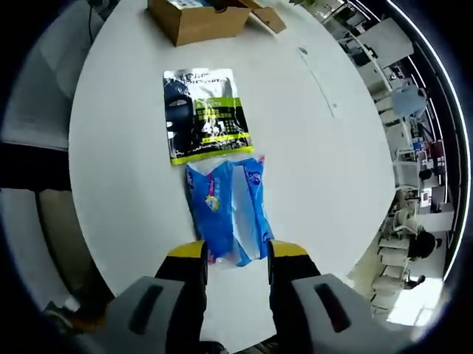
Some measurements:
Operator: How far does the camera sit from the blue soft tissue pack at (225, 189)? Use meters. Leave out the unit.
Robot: 0.161
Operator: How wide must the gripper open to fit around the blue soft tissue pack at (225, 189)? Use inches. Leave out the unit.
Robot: 3.2
